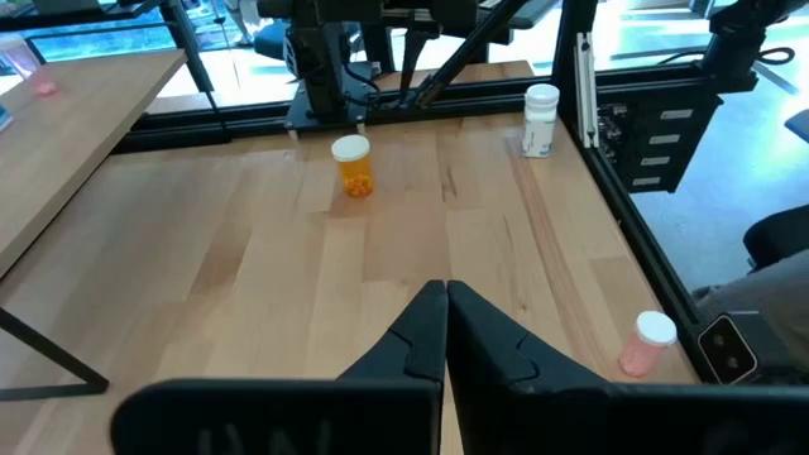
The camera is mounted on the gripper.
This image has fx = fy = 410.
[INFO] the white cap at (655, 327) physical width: 27 mm
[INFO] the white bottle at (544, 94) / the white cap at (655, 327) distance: 315 mm
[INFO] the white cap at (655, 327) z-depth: 296 mm
